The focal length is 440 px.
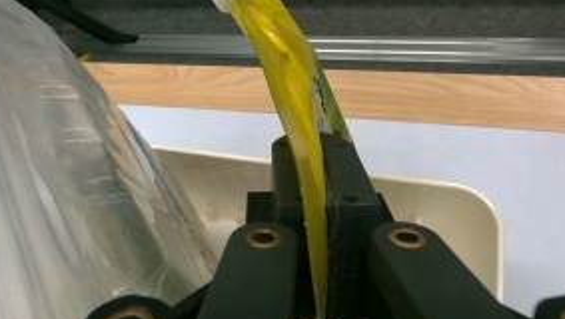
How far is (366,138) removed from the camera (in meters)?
0.371

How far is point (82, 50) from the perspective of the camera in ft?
4.770

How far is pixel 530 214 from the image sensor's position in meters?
0.315

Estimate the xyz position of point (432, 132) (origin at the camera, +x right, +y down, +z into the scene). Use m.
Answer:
(0.124, -0.023, 0.362)

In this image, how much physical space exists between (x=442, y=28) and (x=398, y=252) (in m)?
1.274

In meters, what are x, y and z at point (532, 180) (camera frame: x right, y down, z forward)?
(0.185, 0.015, 0.327)

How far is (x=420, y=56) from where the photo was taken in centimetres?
117.0

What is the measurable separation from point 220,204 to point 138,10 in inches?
54.42

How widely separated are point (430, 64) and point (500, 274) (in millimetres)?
1027

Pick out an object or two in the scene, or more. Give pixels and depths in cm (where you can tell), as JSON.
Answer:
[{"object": "yellow spouted pouch", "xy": [298, 88]}, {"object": "wooden strip", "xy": [486, 100], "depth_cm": 39.1}, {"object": "cream tray", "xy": [456, 208], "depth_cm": 24.8}]

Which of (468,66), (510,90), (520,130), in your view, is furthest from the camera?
(468,66)

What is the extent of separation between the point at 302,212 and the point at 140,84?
43.2 cm

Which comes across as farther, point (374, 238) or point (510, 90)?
point (510, 90)

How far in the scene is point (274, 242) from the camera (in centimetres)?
7.3

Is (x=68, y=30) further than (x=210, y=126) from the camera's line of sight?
Yes

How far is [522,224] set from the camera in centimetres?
31.3

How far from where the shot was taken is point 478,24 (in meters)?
1.192

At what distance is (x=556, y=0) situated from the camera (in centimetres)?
118.4
